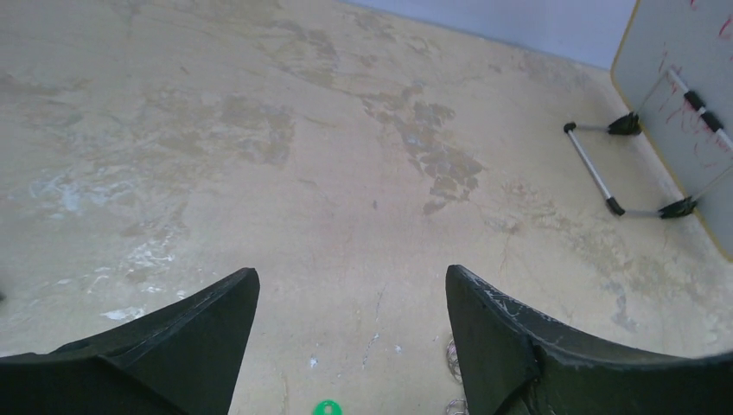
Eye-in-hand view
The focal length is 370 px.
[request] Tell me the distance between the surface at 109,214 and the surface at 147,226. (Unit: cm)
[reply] 2.9 cm
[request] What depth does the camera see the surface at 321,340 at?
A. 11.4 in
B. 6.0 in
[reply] A.
